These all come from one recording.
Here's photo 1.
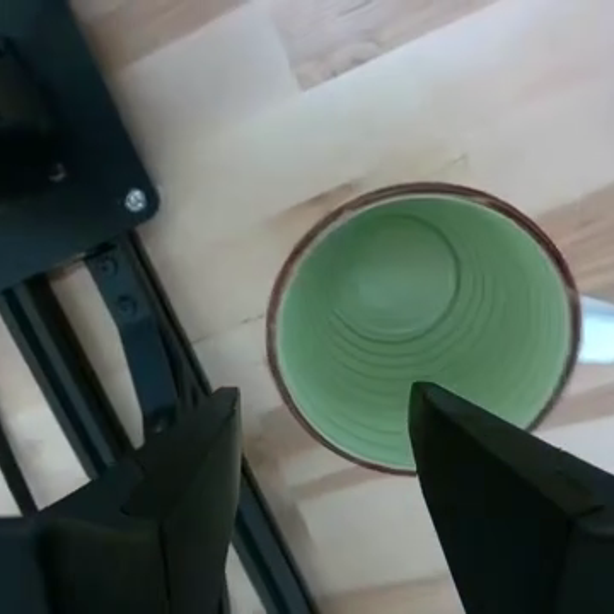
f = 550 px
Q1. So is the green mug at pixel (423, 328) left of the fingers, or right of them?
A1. Right

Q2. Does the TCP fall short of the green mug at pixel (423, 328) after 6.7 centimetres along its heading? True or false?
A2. True

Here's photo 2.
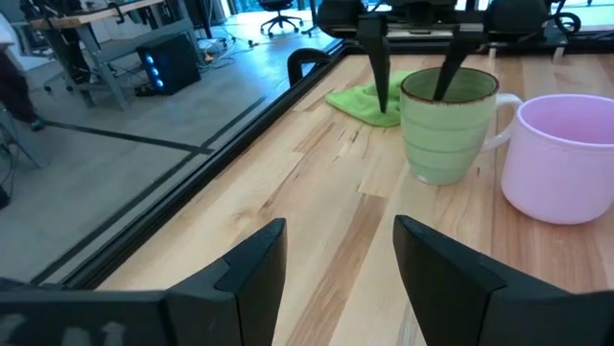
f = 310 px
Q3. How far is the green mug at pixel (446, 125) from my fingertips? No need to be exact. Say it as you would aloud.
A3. Twenty-one centimetres

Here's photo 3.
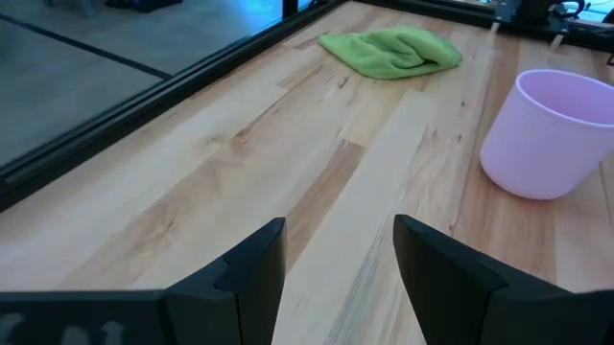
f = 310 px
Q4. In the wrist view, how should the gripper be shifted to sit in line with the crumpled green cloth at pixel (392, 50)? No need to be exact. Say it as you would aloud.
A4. Right: ten centimetres and up: seven centimetres

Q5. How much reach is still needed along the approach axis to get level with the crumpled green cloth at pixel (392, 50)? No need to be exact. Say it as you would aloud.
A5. Thirty-six centimetres

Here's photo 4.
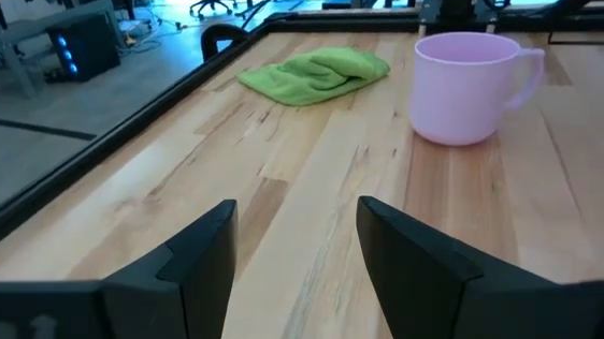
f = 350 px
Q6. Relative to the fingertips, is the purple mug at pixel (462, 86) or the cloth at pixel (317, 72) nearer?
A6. The purple mug

